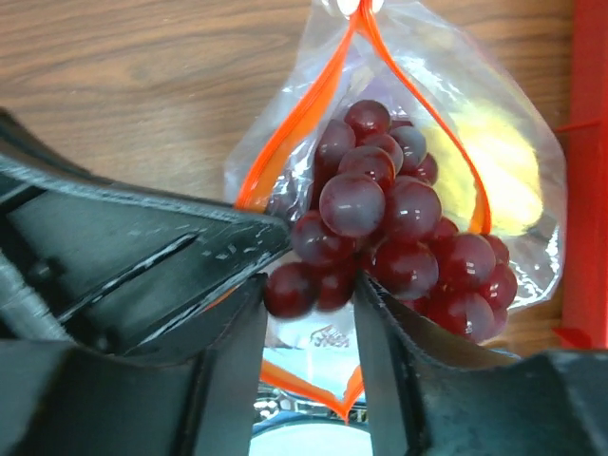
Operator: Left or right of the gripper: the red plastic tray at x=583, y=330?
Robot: Right
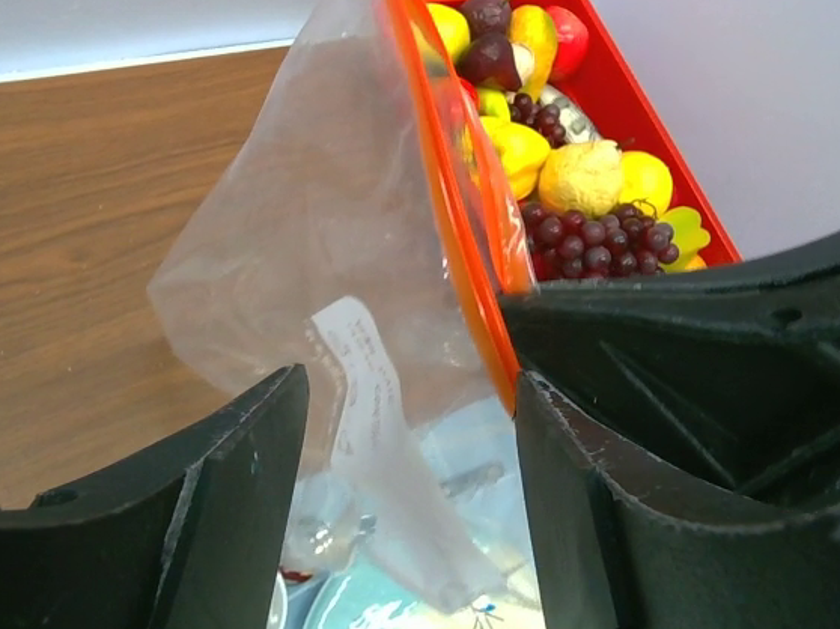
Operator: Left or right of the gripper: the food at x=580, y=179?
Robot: Right
